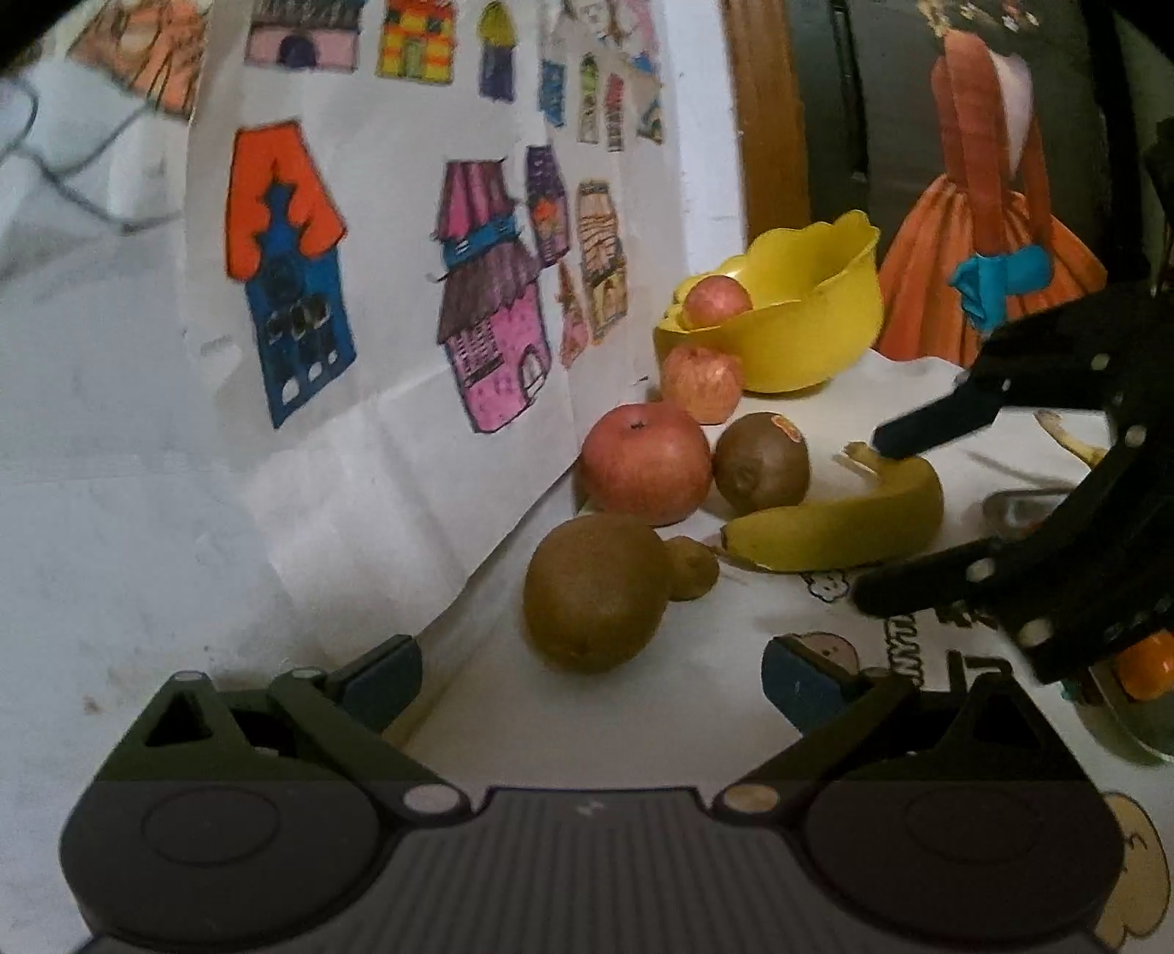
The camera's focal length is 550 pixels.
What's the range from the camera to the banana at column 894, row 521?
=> 0.230 meters
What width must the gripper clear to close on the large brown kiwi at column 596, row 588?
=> 0.053 meters
